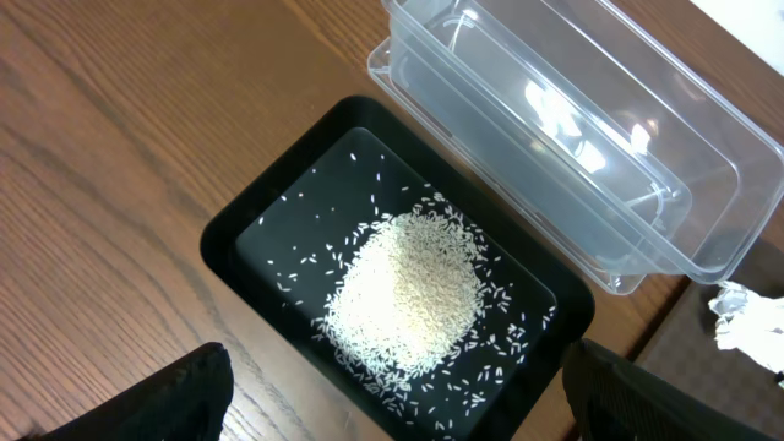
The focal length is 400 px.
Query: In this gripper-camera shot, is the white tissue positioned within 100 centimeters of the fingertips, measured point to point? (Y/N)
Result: Y
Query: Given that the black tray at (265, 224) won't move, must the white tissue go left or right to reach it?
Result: left
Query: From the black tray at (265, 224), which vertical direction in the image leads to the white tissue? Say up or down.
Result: down
